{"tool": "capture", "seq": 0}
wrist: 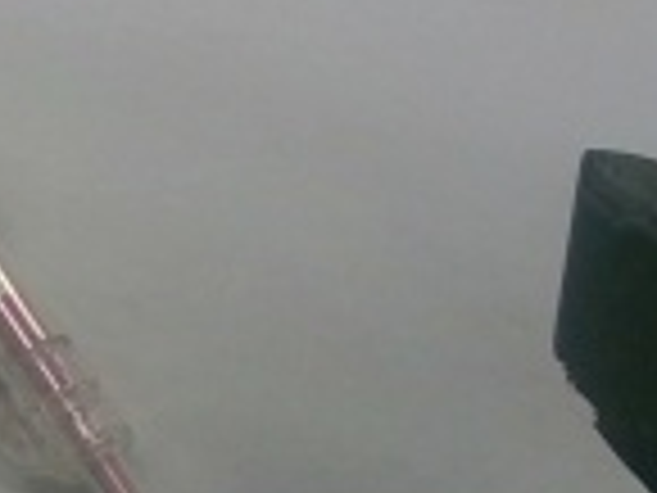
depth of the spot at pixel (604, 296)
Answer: The spot at pixel (604, 296) sits about 9.7cm away.
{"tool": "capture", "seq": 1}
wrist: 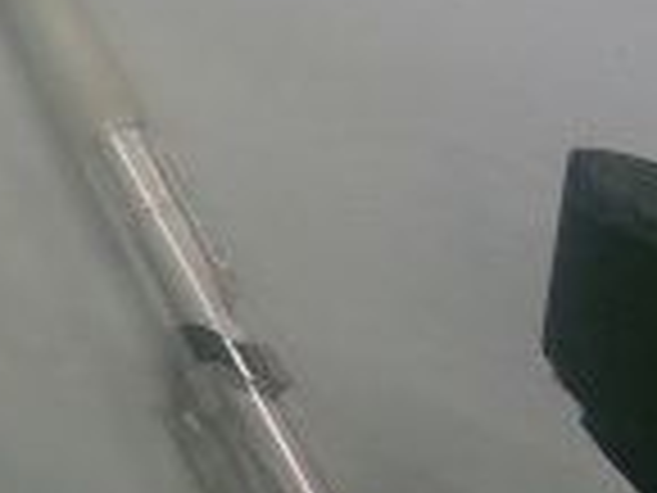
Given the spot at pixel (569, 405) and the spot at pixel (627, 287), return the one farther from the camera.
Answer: My answer is the spot at pixel (569, 405).
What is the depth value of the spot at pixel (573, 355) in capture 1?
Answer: About 10.2cm.
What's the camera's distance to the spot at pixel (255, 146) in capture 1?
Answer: About 15.4cm from the camera.
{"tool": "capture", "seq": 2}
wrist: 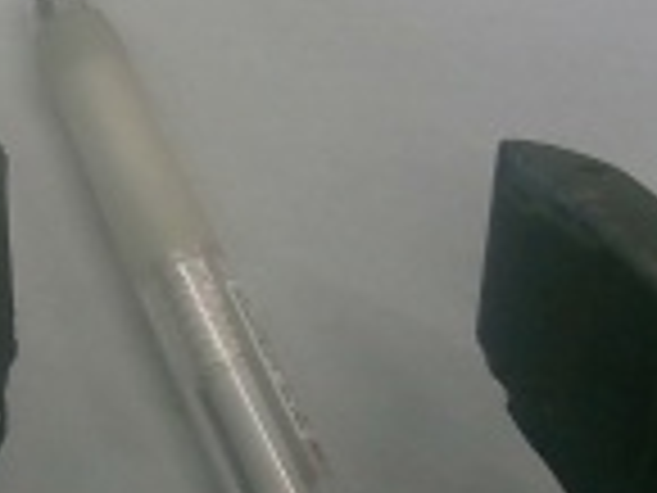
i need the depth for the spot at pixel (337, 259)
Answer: 13.6cm, roughly.
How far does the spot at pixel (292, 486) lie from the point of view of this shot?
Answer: About 12.1cm from the camera.
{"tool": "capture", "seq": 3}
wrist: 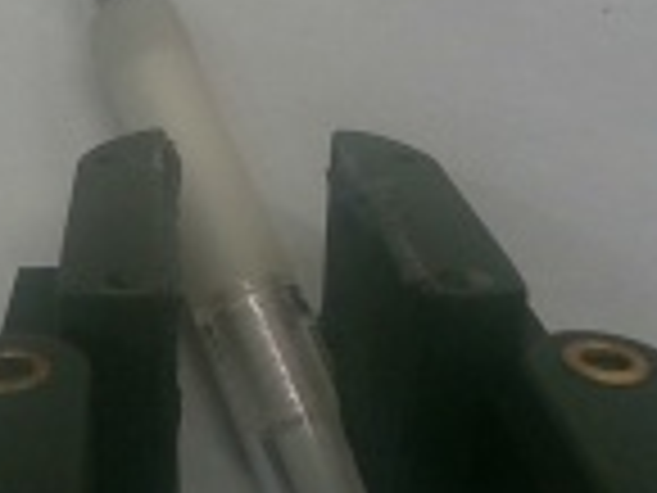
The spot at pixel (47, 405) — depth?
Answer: It's about 6.7cm away.
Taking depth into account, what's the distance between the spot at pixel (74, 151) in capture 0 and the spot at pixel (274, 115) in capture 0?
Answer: Around 3.7cm, point to point.
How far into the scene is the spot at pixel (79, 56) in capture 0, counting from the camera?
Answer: Approximately 18.0cm.
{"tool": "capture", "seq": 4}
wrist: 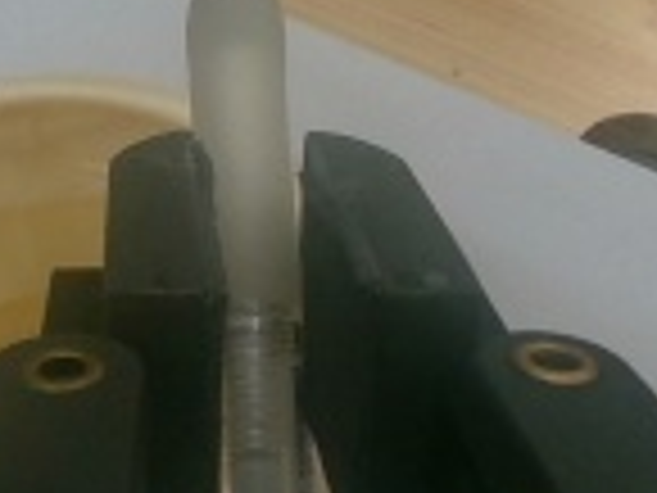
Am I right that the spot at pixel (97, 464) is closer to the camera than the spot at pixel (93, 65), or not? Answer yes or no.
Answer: Yes.
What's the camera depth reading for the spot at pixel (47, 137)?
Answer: Estimated at 16.1cm.
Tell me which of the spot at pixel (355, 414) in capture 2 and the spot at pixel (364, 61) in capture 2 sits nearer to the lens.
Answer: It looks like the spot at pixel (355, 414) in capture 2 is nearer.
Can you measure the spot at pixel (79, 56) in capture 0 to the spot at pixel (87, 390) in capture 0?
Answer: Around 6.7cm.
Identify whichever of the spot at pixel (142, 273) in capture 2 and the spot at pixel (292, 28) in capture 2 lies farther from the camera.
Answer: I'd go with the spot at pixel (292, 28) in capture 2.
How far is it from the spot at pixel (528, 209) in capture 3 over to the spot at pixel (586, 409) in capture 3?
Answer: Just about 5.8cm.
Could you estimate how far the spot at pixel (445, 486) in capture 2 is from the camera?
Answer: It's roughly 12.5cm from the lens.
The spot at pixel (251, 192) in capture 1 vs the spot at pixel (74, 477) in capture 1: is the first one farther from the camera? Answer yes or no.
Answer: Yes.
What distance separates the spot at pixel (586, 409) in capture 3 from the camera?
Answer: About 7.1cm from the camera.
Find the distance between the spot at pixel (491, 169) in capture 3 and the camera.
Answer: Maybe 12.8cm.
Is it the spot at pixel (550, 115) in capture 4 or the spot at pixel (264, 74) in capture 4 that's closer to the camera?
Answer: Going with the spot at pixel (264, 74) in capture 4.
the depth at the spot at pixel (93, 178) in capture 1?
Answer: Roughly 14.6cm from the viewpoint.
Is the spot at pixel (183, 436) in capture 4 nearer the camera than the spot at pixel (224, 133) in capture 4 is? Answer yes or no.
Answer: Yes.
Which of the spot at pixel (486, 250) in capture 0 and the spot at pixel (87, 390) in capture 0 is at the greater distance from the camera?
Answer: I think the spot at pixel (486, 250) in capture 0.
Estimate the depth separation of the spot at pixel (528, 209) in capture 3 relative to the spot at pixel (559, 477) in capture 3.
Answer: Estimated 5.8cm.
